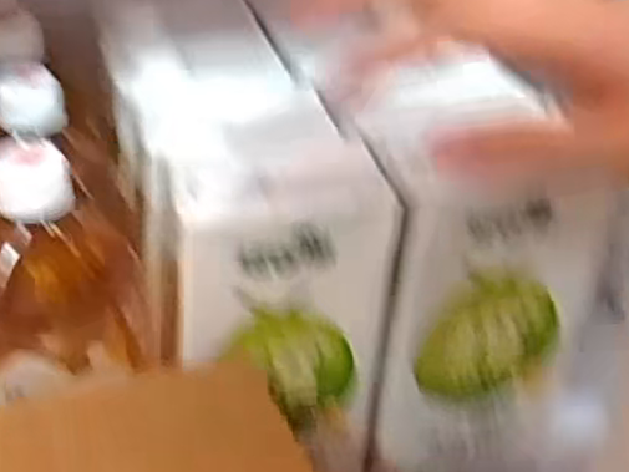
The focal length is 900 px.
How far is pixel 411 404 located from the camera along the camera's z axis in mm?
464

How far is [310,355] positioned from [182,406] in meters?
0.070

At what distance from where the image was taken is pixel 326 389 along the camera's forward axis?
43.6 cm

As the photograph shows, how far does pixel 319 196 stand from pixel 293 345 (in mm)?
74

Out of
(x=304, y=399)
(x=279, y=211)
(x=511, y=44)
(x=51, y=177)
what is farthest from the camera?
(x=304, y=399)

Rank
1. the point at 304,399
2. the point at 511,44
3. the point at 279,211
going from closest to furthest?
the point at 511,44, the point at 279,211, the point at 304,399

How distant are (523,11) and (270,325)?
6.78 inches

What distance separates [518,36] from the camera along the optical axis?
31.3 cm

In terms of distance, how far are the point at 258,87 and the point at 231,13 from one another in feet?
0.293

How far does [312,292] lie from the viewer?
0.405 m

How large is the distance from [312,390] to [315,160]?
0.107 m

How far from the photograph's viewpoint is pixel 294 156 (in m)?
0.414

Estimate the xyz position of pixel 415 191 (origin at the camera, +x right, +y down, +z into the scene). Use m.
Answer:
(0.041, -0.019, 0.404)

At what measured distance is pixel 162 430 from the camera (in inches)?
14.72

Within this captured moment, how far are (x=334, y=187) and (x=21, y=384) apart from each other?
0.158 m

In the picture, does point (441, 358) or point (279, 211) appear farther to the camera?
point (441, 358)

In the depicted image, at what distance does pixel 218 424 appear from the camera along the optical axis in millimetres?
381

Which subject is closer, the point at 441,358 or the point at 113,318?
the point at 113,318

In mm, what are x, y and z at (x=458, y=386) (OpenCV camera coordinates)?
(66, 73, 467)

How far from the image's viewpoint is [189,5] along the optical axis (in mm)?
529

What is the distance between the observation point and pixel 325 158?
0.416 m

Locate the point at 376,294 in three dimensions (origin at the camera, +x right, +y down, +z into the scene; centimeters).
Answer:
(2.5, 2.6, 41.6)
